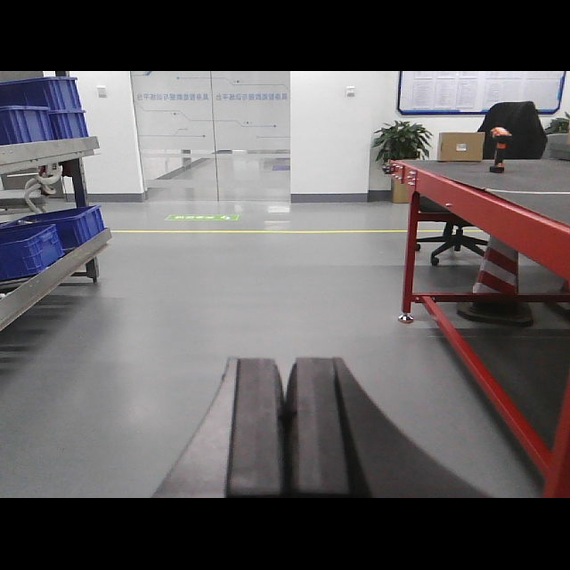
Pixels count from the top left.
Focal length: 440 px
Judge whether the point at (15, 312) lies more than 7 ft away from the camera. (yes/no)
no
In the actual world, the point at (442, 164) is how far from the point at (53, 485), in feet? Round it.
7 ft
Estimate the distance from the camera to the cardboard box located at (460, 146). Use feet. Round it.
8 ft
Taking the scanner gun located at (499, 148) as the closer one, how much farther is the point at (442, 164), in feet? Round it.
1 ft
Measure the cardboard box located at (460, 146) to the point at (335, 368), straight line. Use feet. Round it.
8 ft
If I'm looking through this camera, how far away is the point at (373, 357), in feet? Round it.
6 ft
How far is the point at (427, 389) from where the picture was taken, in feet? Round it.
6 ft
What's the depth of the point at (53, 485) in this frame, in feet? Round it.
4 ft
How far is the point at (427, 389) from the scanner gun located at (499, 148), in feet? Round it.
4 ft
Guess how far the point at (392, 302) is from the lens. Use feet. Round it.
8 ft
